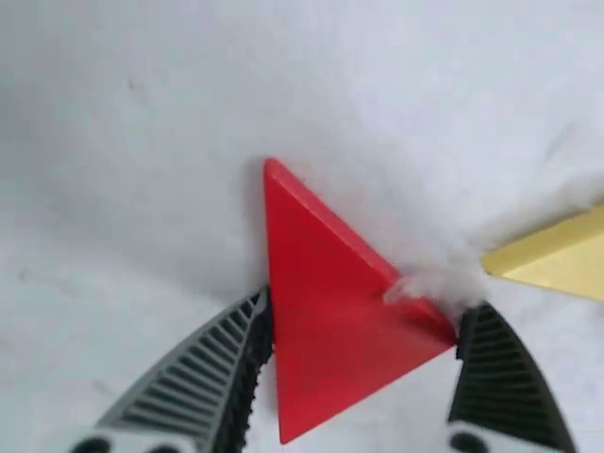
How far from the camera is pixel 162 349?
0.128 meters

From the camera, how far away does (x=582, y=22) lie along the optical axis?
0.077 m

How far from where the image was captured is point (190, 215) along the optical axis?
104 mm

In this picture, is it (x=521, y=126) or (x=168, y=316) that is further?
(x=168, y=316)

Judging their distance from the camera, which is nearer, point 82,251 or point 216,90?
point 216,90

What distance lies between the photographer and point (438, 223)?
0.101 metres

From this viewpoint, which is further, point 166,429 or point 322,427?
point 322,427

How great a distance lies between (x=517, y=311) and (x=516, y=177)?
0.132 ft

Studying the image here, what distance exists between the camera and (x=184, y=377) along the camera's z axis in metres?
0.088

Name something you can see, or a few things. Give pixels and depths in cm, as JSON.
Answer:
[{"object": "yellow triangle", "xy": [557, 260], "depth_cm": 9.7}]

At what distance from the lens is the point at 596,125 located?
3.43 inches

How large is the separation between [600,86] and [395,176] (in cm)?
4.3

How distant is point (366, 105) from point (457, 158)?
2.3 cm

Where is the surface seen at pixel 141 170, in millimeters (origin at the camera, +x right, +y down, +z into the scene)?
(-37, -13, 98)

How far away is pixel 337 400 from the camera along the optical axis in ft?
0.426

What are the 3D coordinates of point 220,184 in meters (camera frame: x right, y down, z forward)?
(-0.019, -0.010, 0.099)

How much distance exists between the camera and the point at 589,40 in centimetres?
7.9

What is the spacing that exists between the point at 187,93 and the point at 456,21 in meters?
0.054
